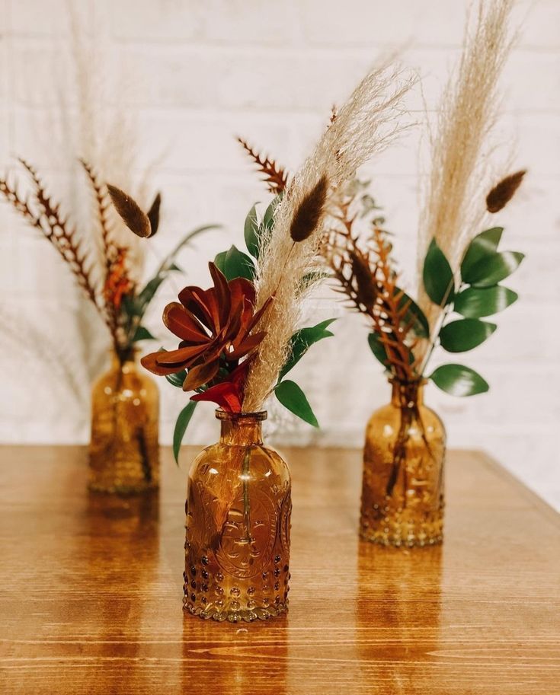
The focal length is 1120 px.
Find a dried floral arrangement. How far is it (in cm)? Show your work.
Position in the image: (273, 267)
Edge pixels: (175, 453), (388, 60)
Apparent span = sqrt((388 - 175)^2 + (453 - 60)^2) = 447 px
Physical span: about 26.2 cm
Depth = focal length * physical span / apparent span = 1120 * 26.2 / 447 = 65.6 cm
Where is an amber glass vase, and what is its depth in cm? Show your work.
Position in the image: (238, 526)
Edge pixels: (234, 622), (241, 413)
Apparent span = sqrt((241 - 234)^2 + (622 - 413)^2) = 209 px
Physical span: about 12.7 cm
Depth = focal length * physical span / apparent span = 1120 * 12.7 / 209 = 68.1 cm
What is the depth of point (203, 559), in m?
0.679
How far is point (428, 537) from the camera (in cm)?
82.2
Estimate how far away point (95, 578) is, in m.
0.739
